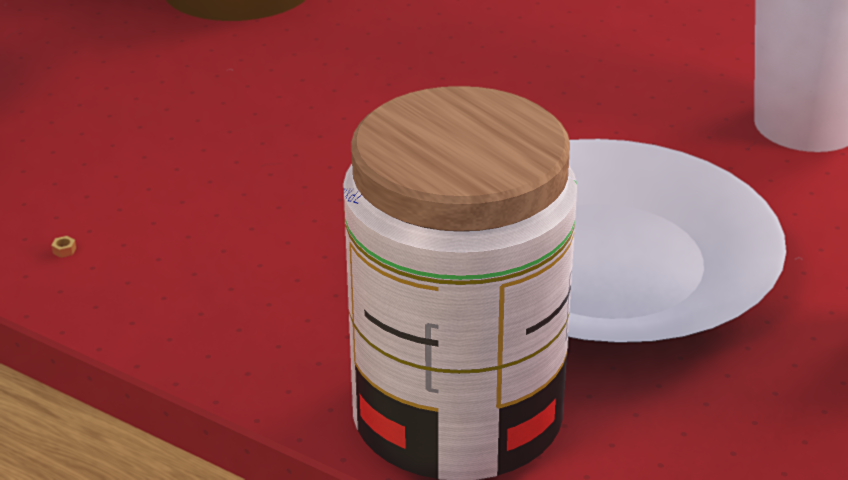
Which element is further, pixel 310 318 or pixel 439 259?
pixel 310 318

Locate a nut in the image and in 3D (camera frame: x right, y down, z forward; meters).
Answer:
(63, 246), at (-0.172, 0.003, 0.752)

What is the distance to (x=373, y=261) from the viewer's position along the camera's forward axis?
57.0 cm

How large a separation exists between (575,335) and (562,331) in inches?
2.49

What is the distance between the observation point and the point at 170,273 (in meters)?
0.73

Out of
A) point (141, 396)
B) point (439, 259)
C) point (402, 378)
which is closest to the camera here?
point (439, 259)

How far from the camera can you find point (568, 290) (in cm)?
59.8

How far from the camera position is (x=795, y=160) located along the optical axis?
0.81 m

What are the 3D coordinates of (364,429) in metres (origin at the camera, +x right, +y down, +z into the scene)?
(-0.024, 0.075, 0.628)

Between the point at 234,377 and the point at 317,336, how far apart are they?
44 mm

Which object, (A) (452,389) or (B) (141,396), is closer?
(A) (452,389)

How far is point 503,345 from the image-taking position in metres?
0.58

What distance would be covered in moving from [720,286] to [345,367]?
0.567 ft

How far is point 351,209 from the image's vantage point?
1.879 ft

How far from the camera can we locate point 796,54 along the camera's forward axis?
78.5 cm

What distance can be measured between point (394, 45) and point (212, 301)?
0.836 ft

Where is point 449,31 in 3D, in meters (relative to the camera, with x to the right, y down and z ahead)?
(0.015, -0.123, 0.929)

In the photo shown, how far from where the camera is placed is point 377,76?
0.89m
